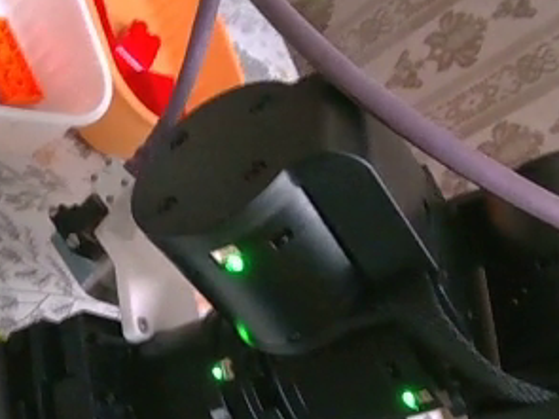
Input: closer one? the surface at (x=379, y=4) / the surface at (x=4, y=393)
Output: the surface at (x=4, y=393)
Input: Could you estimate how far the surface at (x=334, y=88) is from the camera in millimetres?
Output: 201 millimeters
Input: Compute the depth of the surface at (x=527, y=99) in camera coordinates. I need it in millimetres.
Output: 819 millimeters
